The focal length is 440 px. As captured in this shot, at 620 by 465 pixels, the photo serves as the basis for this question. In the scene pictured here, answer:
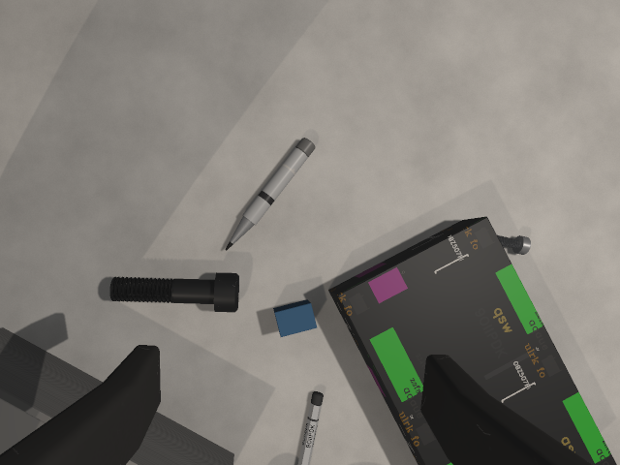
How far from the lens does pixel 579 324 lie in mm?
393

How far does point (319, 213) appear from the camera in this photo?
0.369 m

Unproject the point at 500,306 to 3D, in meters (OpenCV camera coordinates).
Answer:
(0.141, 0.056, 0.342)

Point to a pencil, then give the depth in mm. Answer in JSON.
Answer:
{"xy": [311, 428], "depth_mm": 352}

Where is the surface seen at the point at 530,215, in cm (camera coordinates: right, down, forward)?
(18.7, -1.4, 39.2)

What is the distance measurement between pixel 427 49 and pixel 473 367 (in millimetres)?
264

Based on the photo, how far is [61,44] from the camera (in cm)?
34.7

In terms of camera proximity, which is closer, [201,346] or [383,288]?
[383,288]

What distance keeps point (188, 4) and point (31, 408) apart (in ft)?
1.080

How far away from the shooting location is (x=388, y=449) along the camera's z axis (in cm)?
36.8

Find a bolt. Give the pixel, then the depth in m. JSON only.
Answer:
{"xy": [180, 291], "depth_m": 0.327}

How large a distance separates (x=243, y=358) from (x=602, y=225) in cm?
32.7

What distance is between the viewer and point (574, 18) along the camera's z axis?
1.326 ft

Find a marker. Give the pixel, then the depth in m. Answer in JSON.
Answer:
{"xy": [273, 188], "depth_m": 0.351}

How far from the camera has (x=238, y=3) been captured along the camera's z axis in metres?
0.367

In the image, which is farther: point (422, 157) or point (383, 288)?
point (422, 157)

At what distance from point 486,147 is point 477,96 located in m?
0.045

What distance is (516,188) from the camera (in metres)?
0.391

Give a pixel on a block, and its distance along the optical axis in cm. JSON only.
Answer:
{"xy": [294, 318], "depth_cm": 33.7}

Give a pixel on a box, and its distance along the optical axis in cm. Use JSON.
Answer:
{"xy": [466, 323], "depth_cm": 33.8}

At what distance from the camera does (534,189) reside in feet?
1.290

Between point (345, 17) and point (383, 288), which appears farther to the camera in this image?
point (345, 17)
